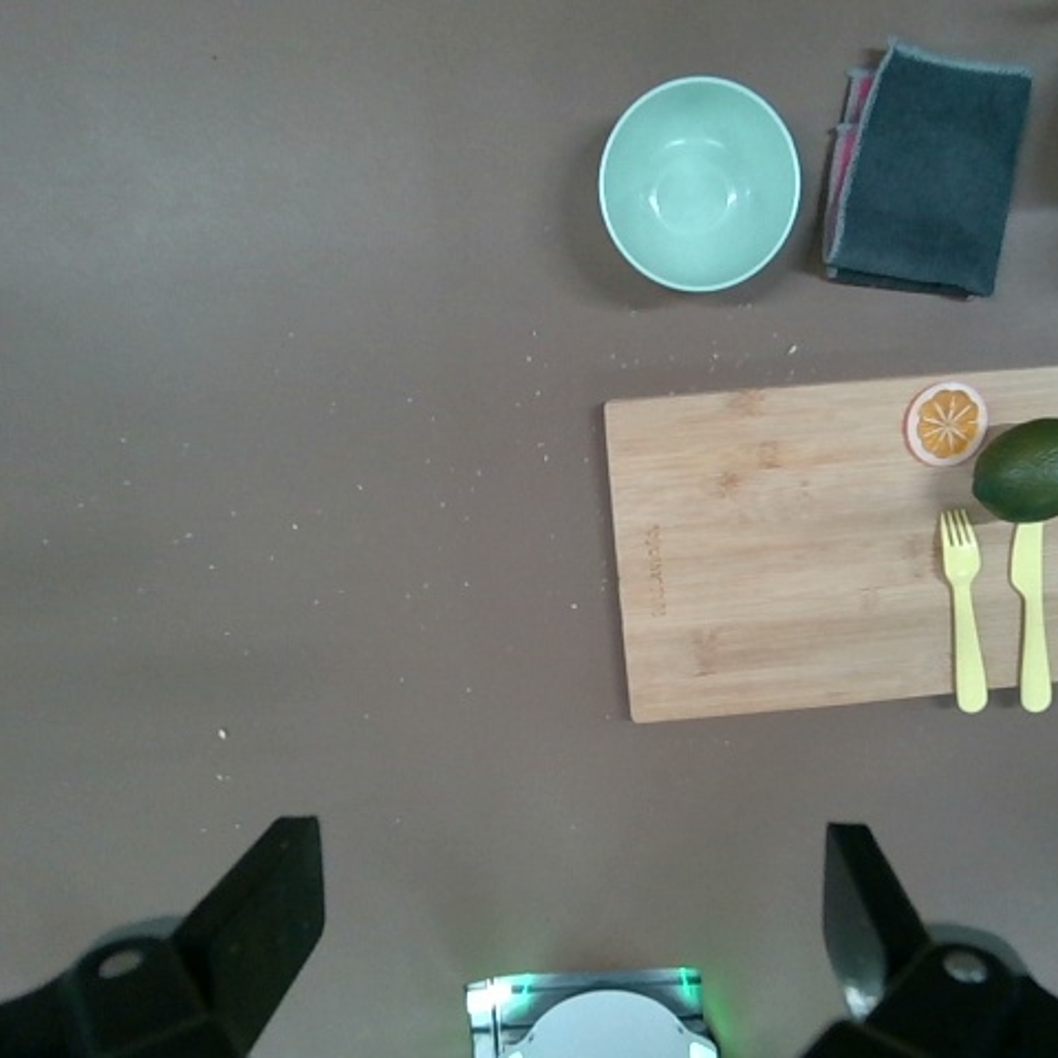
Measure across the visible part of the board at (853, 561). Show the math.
True span ~ 23.6 cm
Endpoints: (840, 384), (865, 701)
Span in the image = sqrt((865 - 840)**2 + (701 - 384)**2) = 318 px
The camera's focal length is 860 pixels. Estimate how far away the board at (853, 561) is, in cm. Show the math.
Distance = focal length * true span / span in the image = 860 * 23.6 / 318 = 63.8 cm
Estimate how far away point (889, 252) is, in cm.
54.6
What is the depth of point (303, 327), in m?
0.566
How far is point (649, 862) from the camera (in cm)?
68.4
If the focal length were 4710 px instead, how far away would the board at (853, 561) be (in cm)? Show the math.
Distance = focal length * true span / span in the image = 4710 * 23.6 / 318 = 349.5 cm
